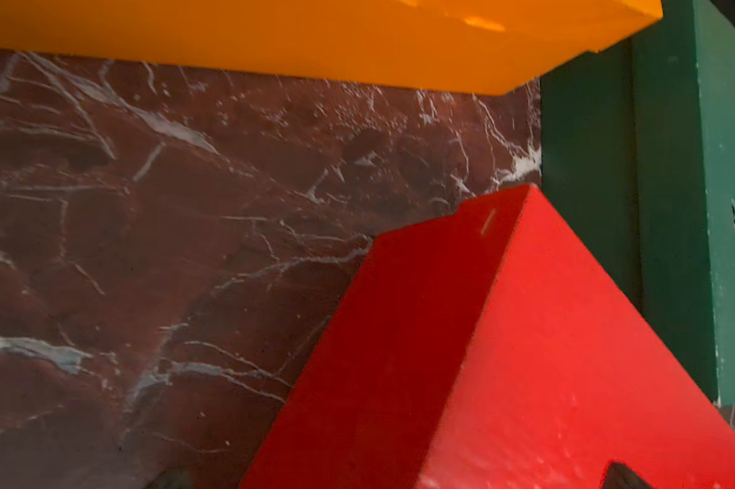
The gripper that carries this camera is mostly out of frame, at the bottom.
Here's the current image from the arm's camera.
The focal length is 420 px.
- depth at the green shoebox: 25.9 cm
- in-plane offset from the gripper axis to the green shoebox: 18.4 cm to the right, then 0.3 cm up
